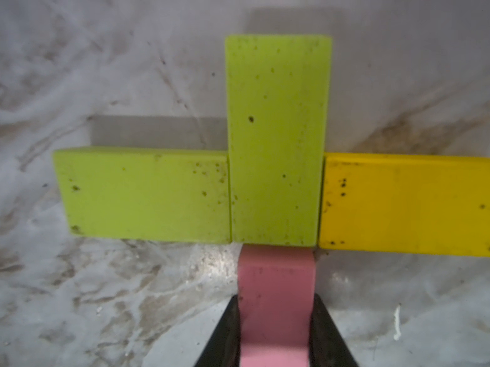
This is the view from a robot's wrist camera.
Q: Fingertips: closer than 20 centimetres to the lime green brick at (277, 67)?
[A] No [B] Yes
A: B
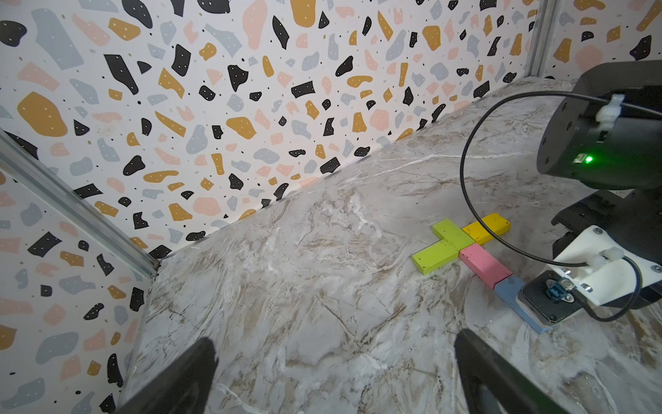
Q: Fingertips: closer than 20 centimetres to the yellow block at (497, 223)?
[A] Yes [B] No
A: B
